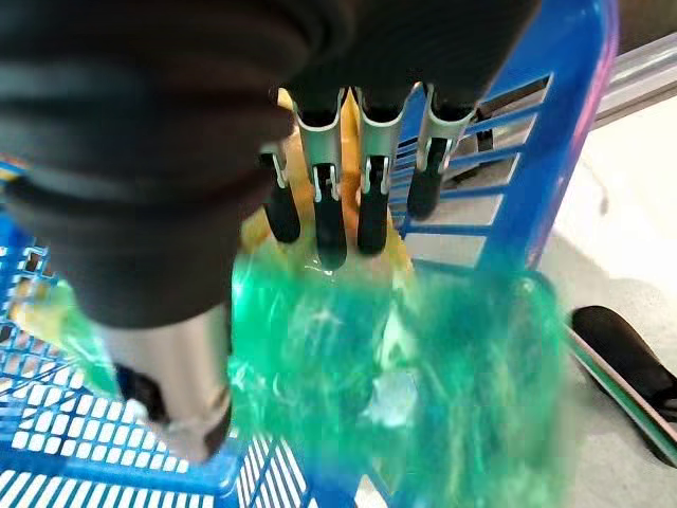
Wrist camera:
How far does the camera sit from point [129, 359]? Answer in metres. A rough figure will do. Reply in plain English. Depth: 0.07 metres.
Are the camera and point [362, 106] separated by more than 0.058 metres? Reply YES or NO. YES
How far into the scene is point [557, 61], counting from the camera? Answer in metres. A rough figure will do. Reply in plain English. Depth: 0.19 metres.
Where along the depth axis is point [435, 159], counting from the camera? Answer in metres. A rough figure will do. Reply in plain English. I'd say 0.13 metres.
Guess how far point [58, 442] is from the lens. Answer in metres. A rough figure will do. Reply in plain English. About 0.33 metres.
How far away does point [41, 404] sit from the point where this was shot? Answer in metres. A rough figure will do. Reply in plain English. Depth: 0.32 metres.
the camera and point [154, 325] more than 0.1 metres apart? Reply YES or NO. NO
